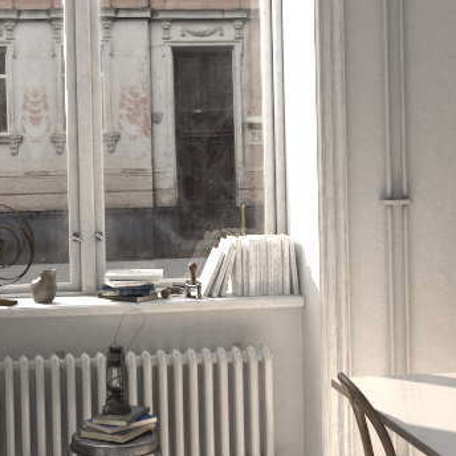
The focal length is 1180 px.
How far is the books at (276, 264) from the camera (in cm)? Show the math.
Edges: (276, 235), (275, 295)
Actual size ≈ 26.4 cm
Size in pixels = √((276 - 275)² + (295 - 235)²) = 60 px
Depth = focal length · actual size / size in pixels = 1180 · 26.4 / 60 = 519.2 cm
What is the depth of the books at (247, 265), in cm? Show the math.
Edges: (247, 235), (244, 296)
Actual size ≈ 26.7 cm
Size in pixels = √((247 - 244)² + (296 - 235)²) = 61 px
Depth = focal length · actual size / size in pixels = 1180 · 26.7 / 61 = 516.5 cm
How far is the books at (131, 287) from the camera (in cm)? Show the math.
Edges: (102, 288), (155, 287)
Actual size ≈ 22.7 cm
Size in pixels = √((155 - 102)² + (288 - 287)²) = 53 px
Depth = focal length · actual size / size in pixels = 1180 · 22.7 / 53 = 505.4 cm
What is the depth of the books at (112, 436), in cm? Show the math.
Edges: (79, 432), (154, 429)
Actual size ≈ 28.9 cm
Size in pixels = √((154 - 79)² + (432 - 429)²) = 75 px
Depth = focal length · actual size / size in pixels = 1180 · 28.9 / 75 = 454.7 cm
